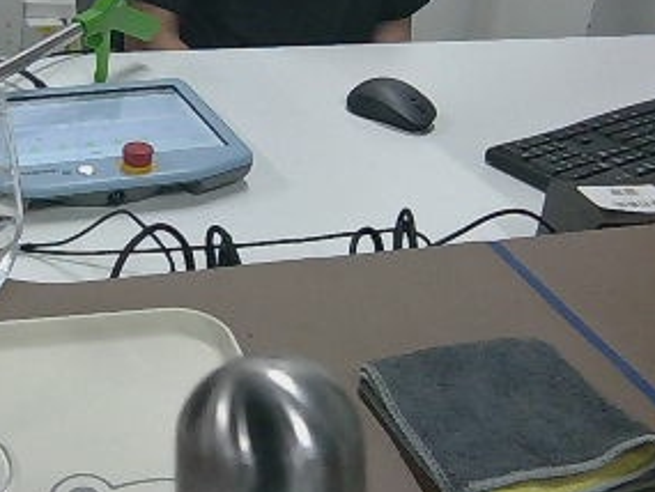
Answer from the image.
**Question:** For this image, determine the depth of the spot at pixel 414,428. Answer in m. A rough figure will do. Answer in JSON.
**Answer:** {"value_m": 0.57}

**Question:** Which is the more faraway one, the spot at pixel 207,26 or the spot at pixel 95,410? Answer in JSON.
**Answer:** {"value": "spot at pixel 207,26"}

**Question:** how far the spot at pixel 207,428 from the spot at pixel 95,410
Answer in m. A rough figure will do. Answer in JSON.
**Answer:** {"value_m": 0.44}

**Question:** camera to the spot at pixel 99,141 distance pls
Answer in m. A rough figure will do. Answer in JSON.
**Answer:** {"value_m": 1.06}

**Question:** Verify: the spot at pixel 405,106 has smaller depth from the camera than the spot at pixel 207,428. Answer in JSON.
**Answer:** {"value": false}

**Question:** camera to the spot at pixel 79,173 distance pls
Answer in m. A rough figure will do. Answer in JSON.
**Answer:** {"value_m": 0.99}

